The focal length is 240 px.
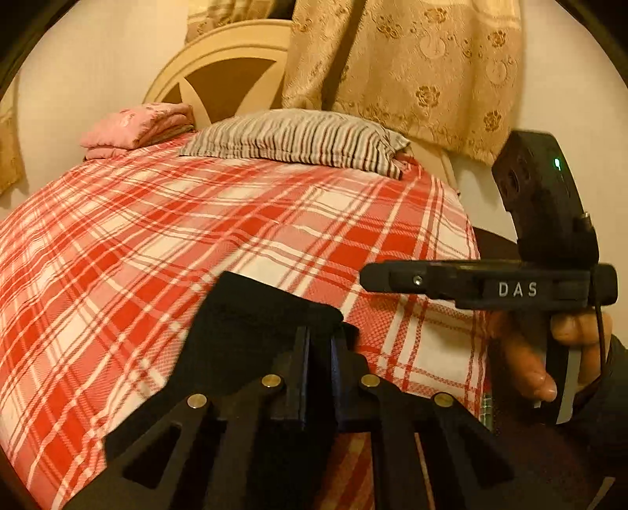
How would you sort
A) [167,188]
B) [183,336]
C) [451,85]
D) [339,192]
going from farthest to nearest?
1. [451,85]
2. [167,188]
3. [339,192]
4. [183,336]

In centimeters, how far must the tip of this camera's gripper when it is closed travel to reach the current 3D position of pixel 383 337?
5.8

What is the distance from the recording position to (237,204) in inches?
13.70

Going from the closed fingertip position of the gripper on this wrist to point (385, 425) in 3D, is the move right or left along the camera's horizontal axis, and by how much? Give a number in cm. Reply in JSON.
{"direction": "right", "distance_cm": 1.9}

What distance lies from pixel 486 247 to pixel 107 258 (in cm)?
64.2

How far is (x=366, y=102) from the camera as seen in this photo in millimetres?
619

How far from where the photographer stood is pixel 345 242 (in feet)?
0.812

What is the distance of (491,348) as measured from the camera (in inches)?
5.88

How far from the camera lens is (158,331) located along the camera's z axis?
0.166 m

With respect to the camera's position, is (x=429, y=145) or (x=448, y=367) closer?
(x=448, y=367)

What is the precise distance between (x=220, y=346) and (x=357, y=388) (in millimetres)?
85

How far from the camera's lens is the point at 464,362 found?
0.466ft

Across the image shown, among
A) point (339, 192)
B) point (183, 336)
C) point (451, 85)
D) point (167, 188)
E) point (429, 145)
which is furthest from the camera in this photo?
point (429, 145)

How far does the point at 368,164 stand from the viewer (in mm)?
463

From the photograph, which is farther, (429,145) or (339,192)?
(429,145)

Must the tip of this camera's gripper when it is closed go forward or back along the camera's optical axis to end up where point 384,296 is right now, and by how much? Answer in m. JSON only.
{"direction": "forward", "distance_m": 0.059}

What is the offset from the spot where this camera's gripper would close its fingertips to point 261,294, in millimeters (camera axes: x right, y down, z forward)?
(-33, -21, 14)

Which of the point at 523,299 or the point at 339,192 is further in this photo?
the point at 339,192

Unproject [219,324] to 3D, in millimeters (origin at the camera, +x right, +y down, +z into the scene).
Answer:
(-57, 32, 132)

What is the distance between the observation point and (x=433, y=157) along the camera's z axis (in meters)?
0.687

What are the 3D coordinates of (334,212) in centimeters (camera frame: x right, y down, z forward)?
(2.4, -7.3, 29.8)

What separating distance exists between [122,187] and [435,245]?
644 mm

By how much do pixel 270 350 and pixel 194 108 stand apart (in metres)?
1.291

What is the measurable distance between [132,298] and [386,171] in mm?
484

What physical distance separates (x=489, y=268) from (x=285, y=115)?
65.0 cm

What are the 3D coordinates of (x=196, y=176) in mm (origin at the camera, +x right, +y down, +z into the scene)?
(-264, -208, 460)

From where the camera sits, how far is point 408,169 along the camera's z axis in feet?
1.857
